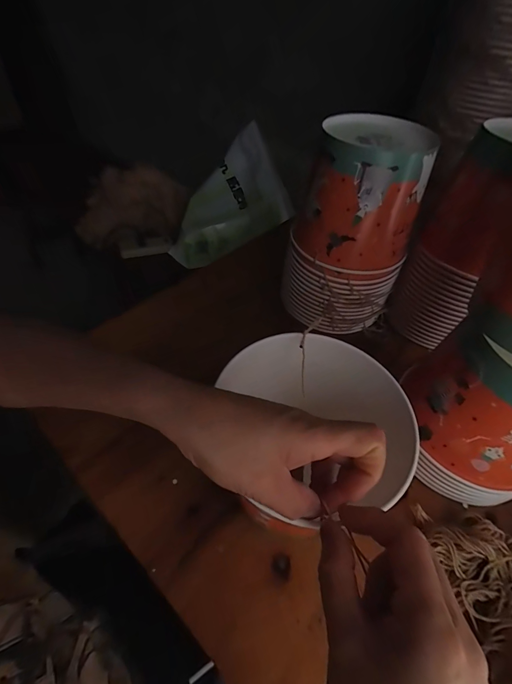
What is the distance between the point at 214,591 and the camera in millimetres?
293

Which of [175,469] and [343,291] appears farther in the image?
[343,291]

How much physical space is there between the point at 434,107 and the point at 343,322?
35.8 cm

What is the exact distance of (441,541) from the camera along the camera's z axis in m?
0.307

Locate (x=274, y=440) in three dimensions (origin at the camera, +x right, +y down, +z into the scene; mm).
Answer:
(10, 55, 184)

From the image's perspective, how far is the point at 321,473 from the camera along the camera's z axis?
0.232 metres

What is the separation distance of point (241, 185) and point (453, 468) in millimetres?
759

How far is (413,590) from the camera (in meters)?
0.153

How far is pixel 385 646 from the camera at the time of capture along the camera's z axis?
146 millimetres

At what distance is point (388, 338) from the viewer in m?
0.498

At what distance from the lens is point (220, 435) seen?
0.184 meters

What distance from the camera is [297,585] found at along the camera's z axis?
0.295m

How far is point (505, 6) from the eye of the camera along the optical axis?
393 millimetres

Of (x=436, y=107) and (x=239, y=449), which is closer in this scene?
(x=239, y=449)

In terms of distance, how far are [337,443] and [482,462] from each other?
0.204 m

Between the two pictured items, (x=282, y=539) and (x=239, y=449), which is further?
(x=282, y=539)

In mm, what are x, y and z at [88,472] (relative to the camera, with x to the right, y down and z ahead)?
(-181, 141, 355)

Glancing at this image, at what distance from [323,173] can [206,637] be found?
0.453 metres

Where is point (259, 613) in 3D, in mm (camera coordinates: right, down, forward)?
(3, 235, 284)

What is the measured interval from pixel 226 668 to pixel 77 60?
0.910 metres

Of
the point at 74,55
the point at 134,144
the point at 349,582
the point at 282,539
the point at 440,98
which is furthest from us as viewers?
the point at 134,144

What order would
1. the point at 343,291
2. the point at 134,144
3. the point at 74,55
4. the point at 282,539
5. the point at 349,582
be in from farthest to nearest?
the point at 134,144, the point at 74,55, the point at 343,291, the point at 282,539, the point at 349,582

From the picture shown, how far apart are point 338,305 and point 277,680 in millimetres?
382
